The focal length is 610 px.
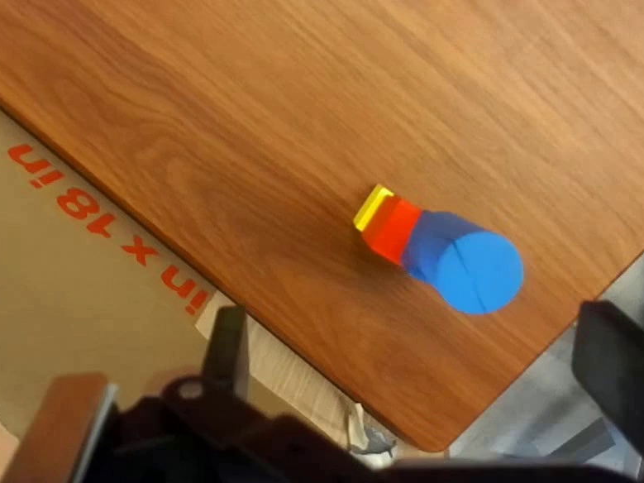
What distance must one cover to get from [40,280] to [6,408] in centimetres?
9.3

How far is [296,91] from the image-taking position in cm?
39.6

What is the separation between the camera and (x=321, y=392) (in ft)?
1.419

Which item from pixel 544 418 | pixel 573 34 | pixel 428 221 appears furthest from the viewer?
pixel 544 418

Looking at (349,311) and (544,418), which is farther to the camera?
(544,418)

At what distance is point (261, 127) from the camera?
401mm

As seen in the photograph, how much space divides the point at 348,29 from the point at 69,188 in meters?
0.213

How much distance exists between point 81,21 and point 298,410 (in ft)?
0.952

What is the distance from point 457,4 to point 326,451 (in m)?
0.356

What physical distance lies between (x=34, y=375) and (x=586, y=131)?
0.353 meters

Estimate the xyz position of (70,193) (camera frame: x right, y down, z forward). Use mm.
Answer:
(-170, -33, 408)

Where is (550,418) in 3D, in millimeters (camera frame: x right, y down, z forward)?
(536, 416, 1420)

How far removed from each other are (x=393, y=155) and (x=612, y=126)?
0.141 metres

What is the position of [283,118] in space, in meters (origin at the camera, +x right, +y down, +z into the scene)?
(-0.025, -0.080, 0.400)

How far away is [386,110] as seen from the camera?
39.7 cm

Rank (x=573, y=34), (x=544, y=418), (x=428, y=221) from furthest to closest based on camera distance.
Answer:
(x=544, y=418), (x=573, y=34), (x=428, y=221)

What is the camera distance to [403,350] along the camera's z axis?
1.393 feet

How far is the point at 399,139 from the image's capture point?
400 millimetres

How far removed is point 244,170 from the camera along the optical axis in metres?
0.406

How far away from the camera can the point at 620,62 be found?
39.0 cm

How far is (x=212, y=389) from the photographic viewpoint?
4.46 inches

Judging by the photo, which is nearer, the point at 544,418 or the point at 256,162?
the point at 256,162

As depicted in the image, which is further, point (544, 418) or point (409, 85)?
point (544, 418)
